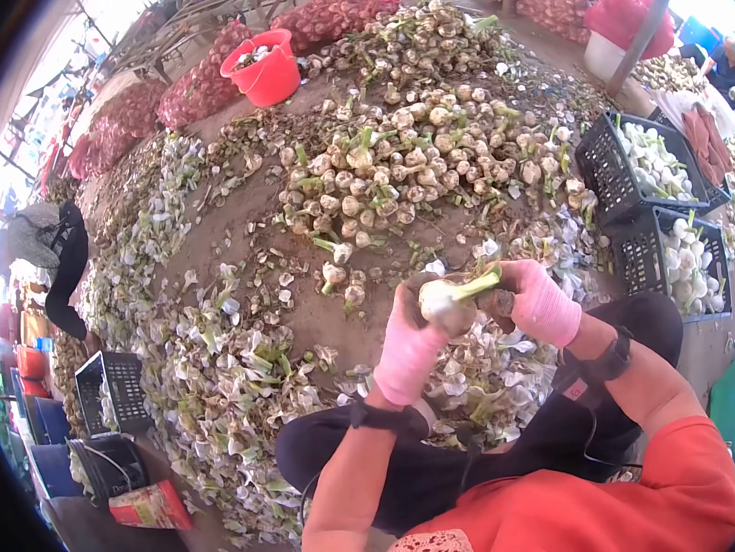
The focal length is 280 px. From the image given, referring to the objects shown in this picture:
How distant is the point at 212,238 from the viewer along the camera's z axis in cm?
86.6

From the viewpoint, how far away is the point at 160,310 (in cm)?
83.7

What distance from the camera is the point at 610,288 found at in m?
0.590

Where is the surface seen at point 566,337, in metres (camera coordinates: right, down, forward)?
(0.189, 0.060, 0.218)

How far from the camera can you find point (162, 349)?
792mm

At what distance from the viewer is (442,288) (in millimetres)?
289

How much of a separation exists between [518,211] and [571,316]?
56.4 centimetres

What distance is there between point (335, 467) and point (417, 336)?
169mm

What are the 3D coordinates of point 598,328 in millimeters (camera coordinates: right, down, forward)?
(226, 54, 207)

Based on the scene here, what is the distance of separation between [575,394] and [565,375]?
28mm

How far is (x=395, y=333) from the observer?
0.278 metres

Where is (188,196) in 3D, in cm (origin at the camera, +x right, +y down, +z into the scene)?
(-73.6, -31.5, 94.9)

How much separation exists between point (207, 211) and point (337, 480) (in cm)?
96.7

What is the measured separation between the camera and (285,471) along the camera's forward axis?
0.937ft

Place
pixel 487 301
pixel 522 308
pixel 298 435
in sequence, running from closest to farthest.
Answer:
pixel 522 308, pixel 487 301, pixel 298 435

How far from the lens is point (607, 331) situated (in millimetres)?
203

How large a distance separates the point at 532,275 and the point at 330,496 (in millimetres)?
312

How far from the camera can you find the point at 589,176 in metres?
0.650

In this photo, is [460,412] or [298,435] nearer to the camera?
[298,435]

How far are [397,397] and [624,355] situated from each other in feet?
0.798

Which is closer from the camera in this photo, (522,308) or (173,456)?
(522,308)

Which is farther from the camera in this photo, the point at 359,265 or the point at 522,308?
the point at 359,265

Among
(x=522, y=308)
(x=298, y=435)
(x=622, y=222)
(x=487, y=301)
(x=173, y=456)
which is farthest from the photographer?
(x=173, y=456)
